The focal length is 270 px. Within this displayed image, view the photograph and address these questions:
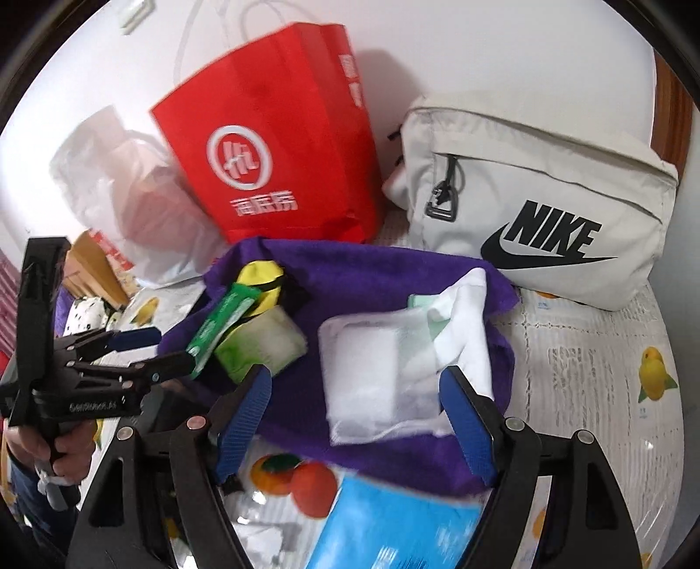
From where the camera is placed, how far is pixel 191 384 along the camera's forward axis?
225 millimetres

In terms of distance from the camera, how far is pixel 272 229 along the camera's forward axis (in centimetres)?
32.9

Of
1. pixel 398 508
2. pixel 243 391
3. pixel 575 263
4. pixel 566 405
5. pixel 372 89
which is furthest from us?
pixel 372 89

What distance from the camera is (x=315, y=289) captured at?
30.9 centimetres

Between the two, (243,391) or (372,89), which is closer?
(243,391)

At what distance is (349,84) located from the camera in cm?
22.0

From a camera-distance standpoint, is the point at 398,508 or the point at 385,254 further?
the point at 385,254

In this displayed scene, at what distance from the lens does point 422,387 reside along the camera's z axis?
0.606 ft

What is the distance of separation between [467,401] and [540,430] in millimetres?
157

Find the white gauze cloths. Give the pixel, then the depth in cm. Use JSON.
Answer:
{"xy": [376, 377], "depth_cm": 19.7}

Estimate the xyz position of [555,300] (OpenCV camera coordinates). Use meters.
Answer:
(0.217, 0.002, 0.233)

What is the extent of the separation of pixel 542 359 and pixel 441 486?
5.89 inches

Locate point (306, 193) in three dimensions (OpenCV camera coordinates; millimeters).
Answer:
(-53, -112, 270)

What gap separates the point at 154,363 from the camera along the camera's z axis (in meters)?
0.143

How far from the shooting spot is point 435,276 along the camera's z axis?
261 mm

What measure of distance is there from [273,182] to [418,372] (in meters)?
0.239

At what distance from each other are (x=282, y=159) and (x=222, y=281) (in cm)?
17.8

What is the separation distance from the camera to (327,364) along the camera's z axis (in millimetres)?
211
